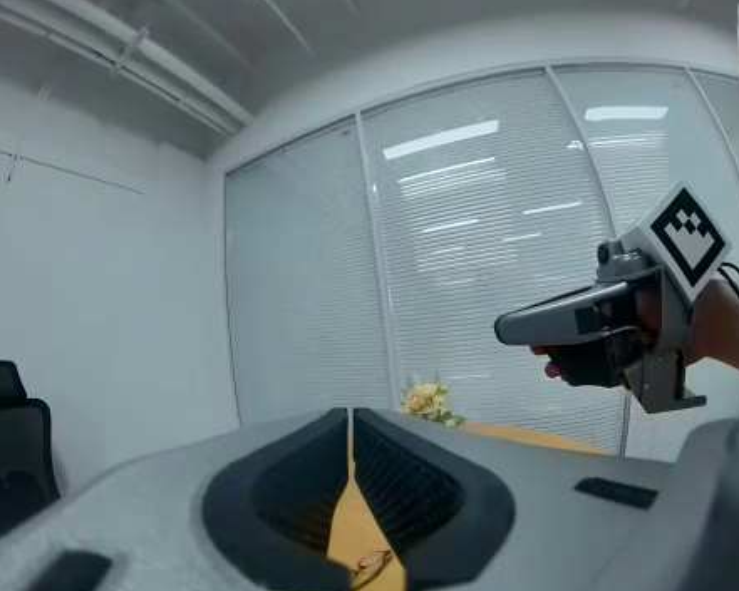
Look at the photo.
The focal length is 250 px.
For this image, determine the depth of the point at <279, 288>. Give it in metres. Tell me briefly.

Looks like 1.44 meters.

What's the depth to the point at <222, 365>? Give it in metres. Tell me briefly.

Roughly 1.53 meters.

Which of the point at <294, 128> and the point at <148, 272> is at the front, depth-wise? Tell me briefly.

It looks like the point at <148, 272> is nearer.

Guess how far the point at <503, 195> is from the lens. Give it in metres. Tell me briefly.

It's about 1.07 meters away.

please estimate depth for the point at <423, 374>
Give it in metres. Tell me briefly.

Estimated at 1.16 meters.

Tell me the distance from the viewpoint to the point at <123, 206>. Give it in metres. Tell me briefly.

About 1.11 meters.

